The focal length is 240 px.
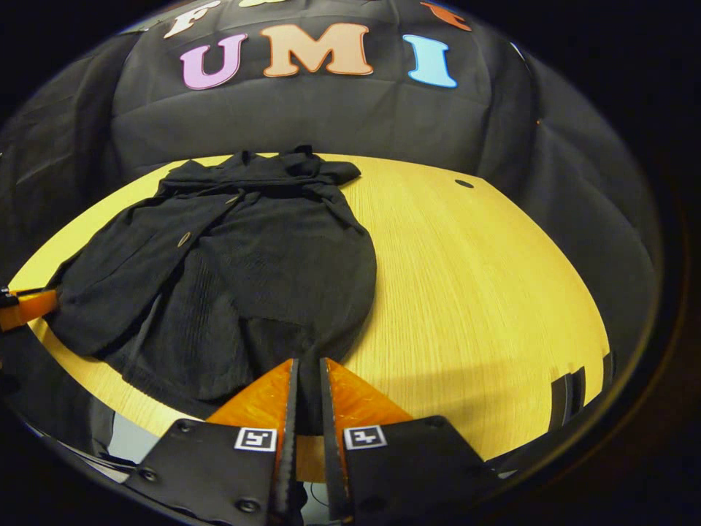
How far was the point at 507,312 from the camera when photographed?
0.203 metres

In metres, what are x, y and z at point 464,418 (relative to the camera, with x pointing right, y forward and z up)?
(0.085, 0.115, -0.112)

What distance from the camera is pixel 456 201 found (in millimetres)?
444

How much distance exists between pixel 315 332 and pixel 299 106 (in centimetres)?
77.9

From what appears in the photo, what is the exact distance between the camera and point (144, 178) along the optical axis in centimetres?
46.8

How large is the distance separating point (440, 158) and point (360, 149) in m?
0.270

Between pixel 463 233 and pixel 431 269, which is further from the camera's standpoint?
pixel 463 233

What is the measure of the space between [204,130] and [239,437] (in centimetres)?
96.4

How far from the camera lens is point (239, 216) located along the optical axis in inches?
9.74

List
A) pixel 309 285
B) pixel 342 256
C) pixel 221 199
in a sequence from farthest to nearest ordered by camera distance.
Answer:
pixel 221 199
pixel 342 256
pixel 309 285

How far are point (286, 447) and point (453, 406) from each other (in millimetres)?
121

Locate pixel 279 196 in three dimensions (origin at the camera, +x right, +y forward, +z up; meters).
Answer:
(-0.092, 0.307, 0.106)

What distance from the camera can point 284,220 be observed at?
250 millimetres

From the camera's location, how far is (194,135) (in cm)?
63.0

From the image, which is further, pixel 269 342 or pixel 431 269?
pixel 431 269

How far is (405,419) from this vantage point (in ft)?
0.236

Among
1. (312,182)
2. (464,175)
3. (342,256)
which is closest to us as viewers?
(342,256)

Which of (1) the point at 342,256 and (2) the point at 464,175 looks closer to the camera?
(1) the point at 342,256

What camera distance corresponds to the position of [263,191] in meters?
0.303

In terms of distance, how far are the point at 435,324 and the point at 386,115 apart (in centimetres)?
73.1

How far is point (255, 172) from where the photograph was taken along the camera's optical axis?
0.342 meters

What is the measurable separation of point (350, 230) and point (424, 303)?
0.114 m

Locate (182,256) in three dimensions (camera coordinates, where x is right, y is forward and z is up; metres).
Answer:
(-0.146, 0.175, 0.011)
